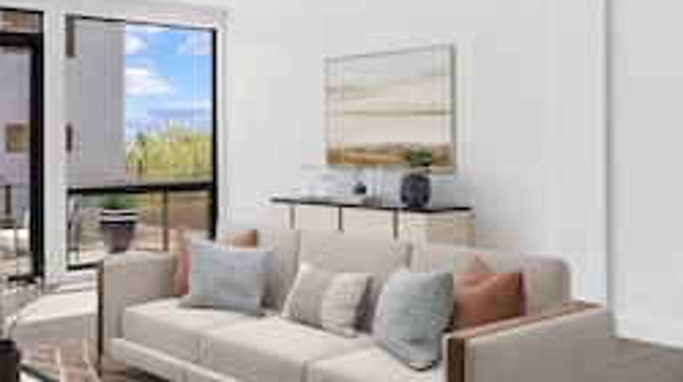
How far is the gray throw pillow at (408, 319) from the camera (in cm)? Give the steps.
Edges: (414, 269), (414, 371)
Physical span ≈ 38.1 cm
Apparent span = 371 - 269 = 102 px
Focal length ≈ 870 px
Depth = focal length * physical span / apparent span = 870 * 38.1 / 102 = 325.0 cm
